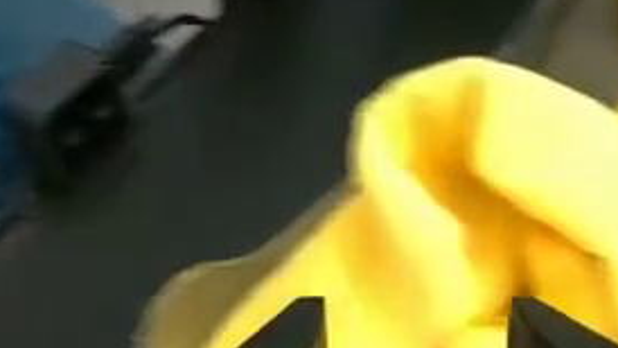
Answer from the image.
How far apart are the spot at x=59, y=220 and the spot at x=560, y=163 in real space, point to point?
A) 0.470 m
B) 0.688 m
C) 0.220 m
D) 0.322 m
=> C
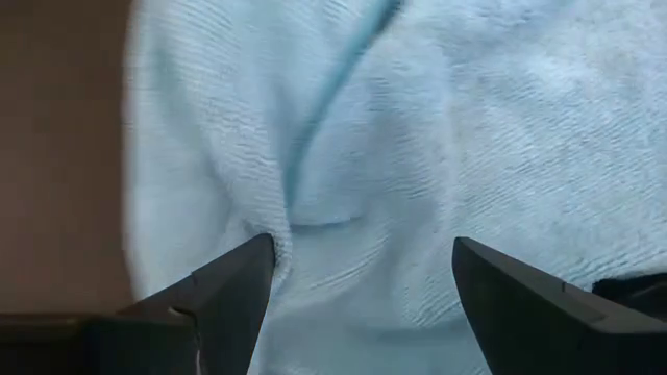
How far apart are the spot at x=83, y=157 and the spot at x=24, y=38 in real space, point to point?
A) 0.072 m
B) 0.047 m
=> B
